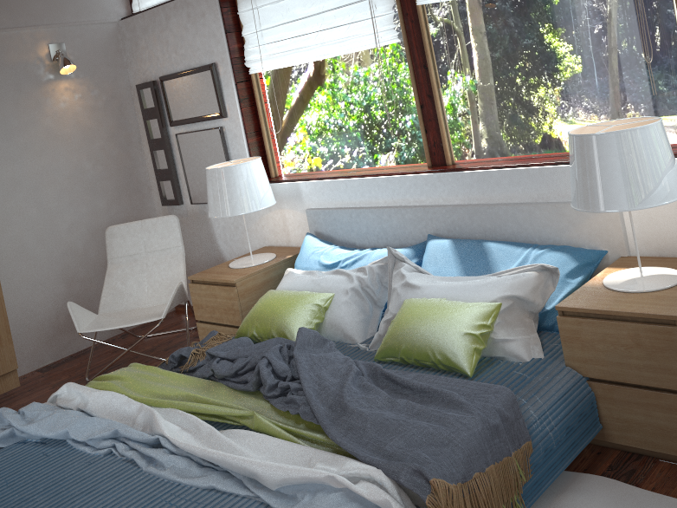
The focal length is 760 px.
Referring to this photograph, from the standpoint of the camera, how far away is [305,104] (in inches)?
176

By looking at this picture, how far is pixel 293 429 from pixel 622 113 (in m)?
1.87

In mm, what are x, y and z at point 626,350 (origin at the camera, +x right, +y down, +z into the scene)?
(973, 314, 2702)

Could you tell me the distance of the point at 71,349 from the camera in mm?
5231

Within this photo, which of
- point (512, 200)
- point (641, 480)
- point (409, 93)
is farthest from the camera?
point (409, 93)

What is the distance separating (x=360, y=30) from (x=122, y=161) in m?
2.30

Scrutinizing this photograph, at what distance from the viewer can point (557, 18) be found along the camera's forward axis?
3.25 meters

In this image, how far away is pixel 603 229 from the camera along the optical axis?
128 inches

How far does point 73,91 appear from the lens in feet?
16.8

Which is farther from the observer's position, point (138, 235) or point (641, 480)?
point (138, 235)

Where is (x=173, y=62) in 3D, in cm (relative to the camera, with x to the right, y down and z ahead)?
(-113, -129, 500)

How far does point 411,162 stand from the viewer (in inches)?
160

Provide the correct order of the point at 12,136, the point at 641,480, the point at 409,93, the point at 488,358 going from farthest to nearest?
the point at 12,136, the point at 409,93, the point at 488,358, the point at 641,480

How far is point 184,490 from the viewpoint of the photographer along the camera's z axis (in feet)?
8.35

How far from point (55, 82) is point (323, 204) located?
7.00ft

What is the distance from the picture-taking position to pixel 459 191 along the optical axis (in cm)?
374

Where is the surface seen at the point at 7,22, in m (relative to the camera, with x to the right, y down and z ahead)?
(-2.19, -1.50, 4.74)

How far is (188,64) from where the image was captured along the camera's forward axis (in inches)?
193

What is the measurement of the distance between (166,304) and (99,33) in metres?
2.02

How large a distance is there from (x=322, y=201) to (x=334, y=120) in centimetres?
47

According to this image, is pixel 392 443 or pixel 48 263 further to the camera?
pixel 48 263

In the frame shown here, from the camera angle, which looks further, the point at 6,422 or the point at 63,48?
the point at 63,48

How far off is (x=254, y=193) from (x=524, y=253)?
5.20ft
